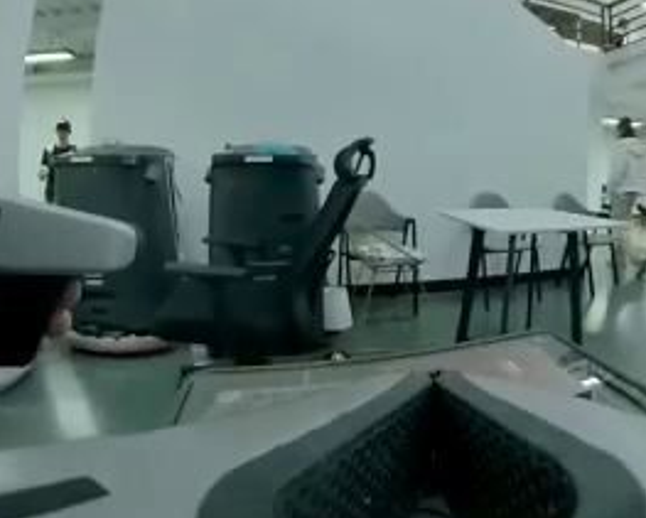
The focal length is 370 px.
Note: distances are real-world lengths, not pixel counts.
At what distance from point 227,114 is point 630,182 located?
3.393 metres

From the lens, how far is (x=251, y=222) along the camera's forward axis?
1.809 meters

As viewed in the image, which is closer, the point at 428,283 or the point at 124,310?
the point at 124,310

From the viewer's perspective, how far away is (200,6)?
216.6 cm

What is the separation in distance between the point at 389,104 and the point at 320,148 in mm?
562

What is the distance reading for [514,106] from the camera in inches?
95.09

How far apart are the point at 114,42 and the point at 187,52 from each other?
54.2 cm

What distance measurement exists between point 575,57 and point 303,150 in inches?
100.72

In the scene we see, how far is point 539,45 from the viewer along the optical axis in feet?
7.593

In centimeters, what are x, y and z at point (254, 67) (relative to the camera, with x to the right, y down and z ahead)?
(-49.6, -121.1, 226.9)

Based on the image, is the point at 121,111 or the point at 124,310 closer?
the point at 124,310

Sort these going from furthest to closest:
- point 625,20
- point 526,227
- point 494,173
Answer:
point 625,20
point 494,173
point 526,227

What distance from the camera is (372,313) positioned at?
2463mm

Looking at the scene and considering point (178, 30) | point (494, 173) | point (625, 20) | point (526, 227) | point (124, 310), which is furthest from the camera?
point (625, 20)

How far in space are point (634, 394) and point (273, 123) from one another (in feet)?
7.731

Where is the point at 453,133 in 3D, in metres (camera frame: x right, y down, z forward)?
(0.905, -0.890, 2.429)

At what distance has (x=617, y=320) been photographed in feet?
6.310

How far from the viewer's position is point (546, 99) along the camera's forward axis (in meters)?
2.423

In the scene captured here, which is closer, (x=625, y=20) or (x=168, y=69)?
(x=168, y=69)

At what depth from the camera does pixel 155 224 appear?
1938mm

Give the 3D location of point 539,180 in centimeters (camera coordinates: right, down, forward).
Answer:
(169.8, -59.7, 256.3)

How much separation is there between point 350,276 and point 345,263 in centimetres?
9.4

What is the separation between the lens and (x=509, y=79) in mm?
2363
